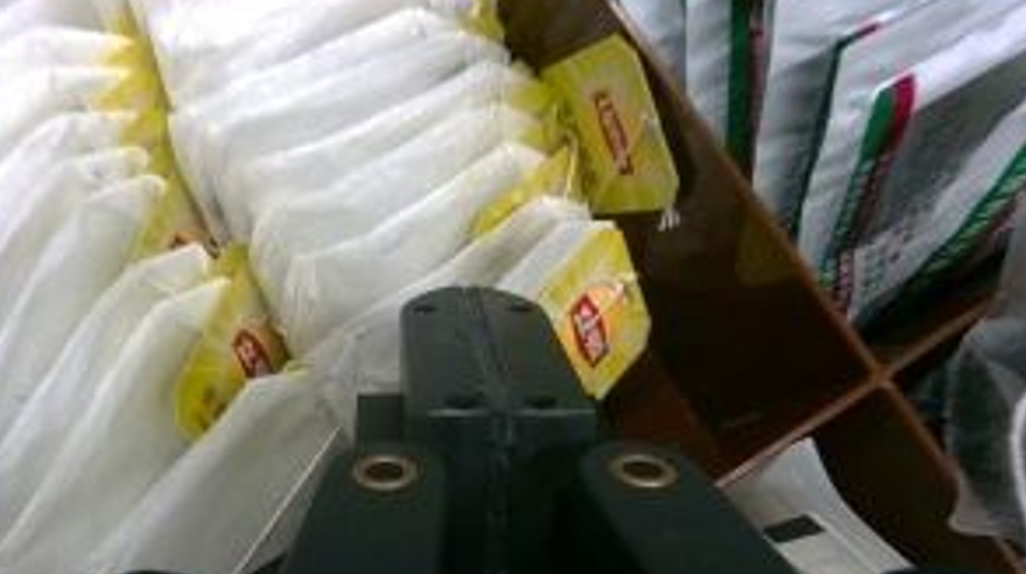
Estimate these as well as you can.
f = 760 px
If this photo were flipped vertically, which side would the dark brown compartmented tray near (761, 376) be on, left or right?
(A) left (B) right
B

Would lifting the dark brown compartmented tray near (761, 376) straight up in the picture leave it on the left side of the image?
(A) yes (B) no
B

